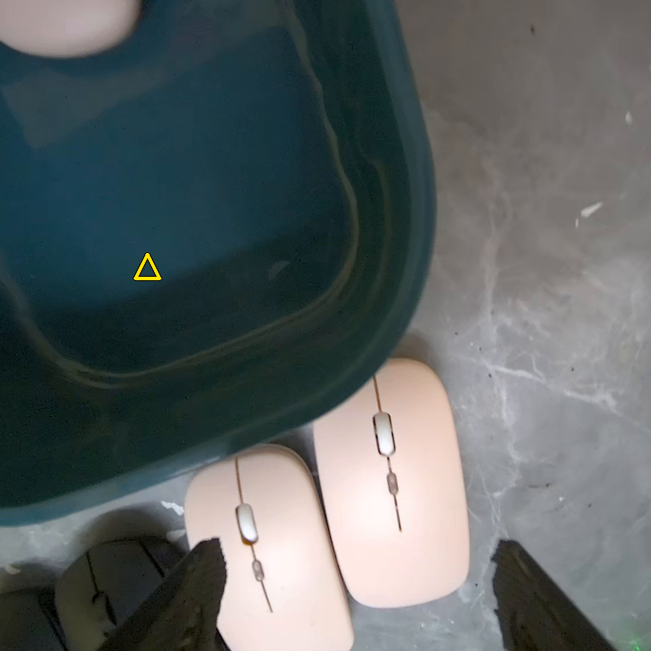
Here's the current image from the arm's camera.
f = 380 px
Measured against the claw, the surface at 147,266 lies left.
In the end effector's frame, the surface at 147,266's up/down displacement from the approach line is five centimetres up.
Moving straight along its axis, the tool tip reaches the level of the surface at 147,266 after eight centimetres.
